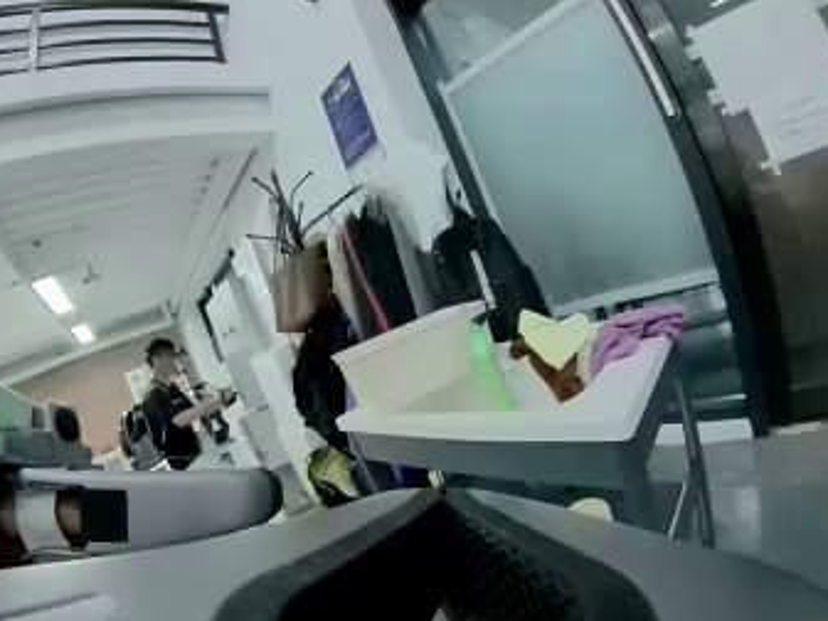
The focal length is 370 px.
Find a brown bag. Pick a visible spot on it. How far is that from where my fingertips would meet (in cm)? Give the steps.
Where the fingertips would meet: at (422, 478), depth ≈ 10.7 cm
Brown bag: at (301, 287), depth ≈ 138.4 cm
Forward = object depth − fingertip depth = 138.4 − 10.7 = 127.7 cm
Right of the fingertips ≈ -54.6 cm
Down from the fingertips ≈ -11.5 cm
Total distance = √(forward² + right² + down²) = √(127.7² + (-54.6)² + (-11.5)²) = 139.4 cm
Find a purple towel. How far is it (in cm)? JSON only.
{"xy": [619, 338], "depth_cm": 60.9}
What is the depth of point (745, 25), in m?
0.878
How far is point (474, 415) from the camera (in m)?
0.618
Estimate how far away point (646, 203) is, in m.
1.335
